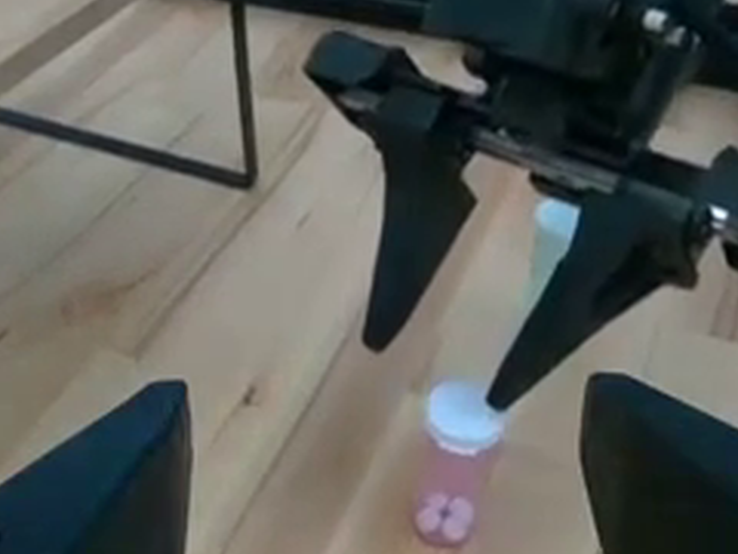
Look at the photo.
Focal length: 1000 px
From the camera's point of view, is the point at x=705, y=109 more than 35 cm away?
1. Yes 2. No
1
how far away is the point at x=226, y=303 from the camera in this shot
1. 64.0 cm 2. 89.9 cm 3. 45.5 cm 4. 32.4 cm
3
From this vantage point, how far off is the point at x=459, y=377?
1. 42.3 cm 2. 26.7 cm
1
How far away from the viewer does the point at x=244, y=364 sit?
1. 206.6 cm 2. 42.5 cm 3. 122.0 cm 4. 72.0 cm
2
